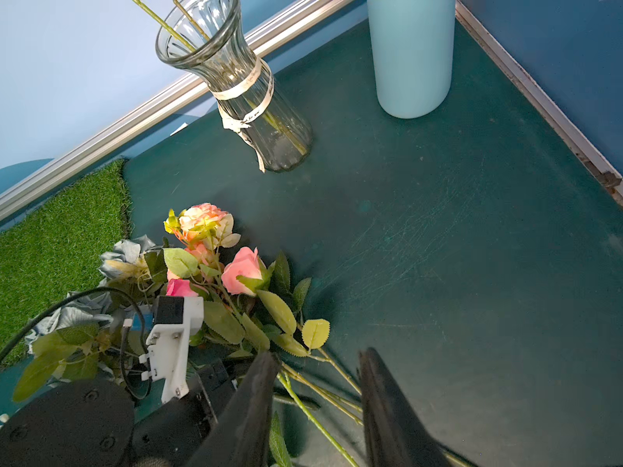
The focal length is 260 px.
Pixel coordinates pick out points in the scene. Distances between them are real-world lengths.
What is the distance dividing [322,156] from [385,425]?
38.4 centimetres

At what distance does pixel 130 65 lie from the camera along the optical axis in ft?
1.44

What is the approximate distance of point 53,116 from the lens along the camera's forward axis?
0.48 m

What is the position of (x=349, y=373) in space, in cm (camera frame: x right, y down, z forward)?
(4.5, 15.2, 31.4)

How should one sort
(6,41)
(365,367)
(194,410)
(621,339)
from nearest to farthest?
(365,367) → (194,410) → (621,339) → (6,41)

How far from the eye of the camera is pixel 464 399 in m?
0.27

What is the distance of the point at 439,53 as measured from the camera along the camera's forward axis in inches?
11.56

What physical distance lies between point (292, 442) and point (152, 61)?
57.8 cm

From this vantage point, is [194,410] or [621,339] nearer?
[194,410]

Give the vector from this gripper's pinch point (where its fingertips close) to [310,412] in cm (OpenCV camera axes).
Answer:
(-0.6, 14.6, 21.5)

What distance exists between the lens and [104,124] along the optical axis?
515 millimetres

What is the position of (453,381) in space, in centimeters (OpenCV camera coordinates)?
(14.7, 14.2, 27.7)

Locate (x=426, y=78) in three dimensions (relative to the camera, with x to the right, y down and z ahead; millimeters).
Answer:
(142, -179, 315)

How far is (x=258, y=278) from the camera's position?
355mm

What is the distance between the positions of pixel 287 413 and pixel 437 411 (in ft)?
0.55

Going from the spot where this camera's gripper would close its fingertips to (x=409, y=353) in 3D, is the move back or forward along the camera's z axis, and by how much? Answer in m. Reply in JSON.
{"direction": "forward", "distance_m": 0.201}

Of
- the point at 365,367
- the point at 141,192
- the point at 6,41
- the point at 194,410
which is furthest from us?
the point at 141,192

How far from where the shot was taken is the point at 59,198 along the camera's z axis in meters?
0.64

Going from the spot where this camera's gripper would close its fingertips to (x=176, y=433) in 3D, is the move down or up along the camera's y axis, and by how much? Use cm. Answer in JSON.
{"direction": "down", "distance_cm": 9.4}

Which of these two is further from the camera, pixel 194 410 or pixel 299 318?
pixel 299 318

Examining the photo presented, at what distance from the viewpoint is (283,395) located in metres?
0.33

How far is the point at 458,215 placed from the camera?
1.051 feet

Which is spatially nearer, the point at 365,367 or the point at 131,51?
the point at 365,367

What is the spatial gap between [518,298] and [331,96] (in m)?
0.38

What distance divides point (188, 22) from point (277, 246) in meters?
0.27

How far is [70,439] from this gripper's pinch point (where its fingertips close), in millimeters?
152

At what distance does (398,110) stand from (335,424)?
15.05 inches
